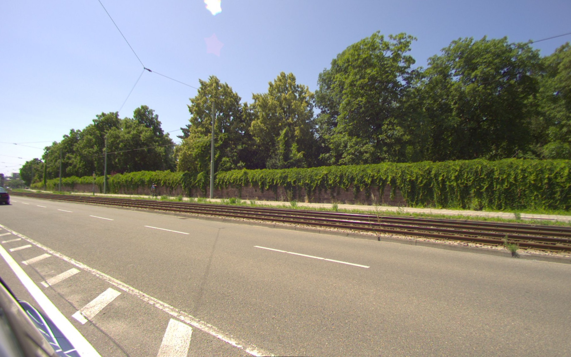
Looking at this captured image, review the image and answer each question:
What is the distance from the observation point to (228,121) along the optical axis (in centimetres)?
4129

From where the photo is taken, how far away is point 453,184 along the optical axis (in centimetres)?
1795

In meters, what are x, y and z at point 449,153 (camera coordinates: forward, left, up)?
(24.88, -14.13, 1.98)

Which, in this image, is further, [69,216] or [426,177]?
[426,177]

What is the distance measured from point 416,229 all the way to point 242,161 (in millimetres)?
33860

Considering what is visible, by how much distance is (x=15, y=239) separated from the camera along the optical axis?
8376 mm

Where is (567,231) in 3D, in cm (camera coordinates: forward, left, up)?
(1039, -1004, -184)

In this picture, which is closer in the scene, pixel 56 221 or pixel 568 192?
pixel 56 221

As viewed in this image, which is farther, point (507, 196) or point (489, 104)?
point (489, 104)

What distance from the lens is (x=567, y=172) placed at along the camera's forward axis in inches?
579

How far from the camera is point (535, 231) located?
978 cm

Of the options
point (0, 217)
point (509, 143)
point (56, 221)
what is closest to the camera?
point (56, 221)

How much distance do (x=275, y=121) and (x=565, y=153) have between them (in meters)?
25.6

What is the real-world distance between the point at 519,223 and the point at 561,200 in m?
5.53

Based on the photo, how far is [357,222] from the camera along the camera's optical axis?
40.2 ft

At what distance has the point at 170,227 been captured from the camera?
11127 mm

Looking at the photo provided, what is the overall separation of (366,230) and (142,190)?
41530mm

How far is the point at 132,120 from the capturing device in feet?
189

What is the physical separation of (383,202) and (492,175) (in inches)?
258

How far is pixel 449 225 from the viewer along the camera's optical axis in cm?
1140

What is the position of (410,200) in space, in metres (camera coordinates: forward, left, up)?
(19.60, -8.57, -1.44)

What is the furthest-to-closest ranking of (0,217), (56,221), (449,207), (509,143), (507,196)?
1. (509,143)
2. (449,207)
3. (507,196)
4. (0,217)
5. (56,221)

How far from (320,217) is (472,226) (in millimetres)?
6596
